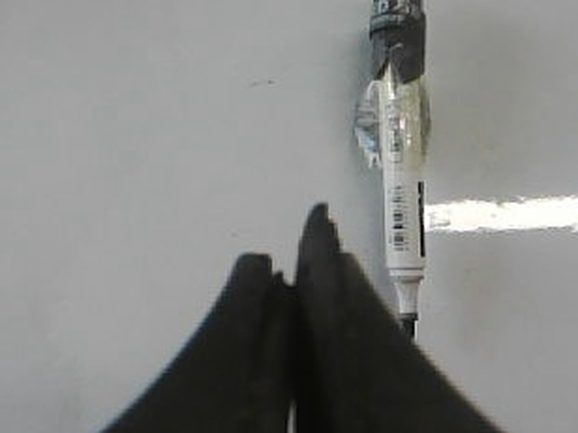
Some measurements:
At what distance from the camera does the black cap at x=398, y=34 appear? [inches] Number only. 13.2
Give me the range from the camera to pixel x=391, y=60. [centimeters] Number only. 33.7
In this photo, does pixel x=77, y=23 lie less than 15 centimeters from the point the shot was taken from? No.
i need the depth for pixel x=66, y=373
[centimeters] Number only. 36.4
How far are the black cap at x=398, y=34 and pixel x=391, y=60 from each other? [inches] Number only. 0.4
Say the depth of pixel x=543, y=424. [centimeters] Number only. 35.4
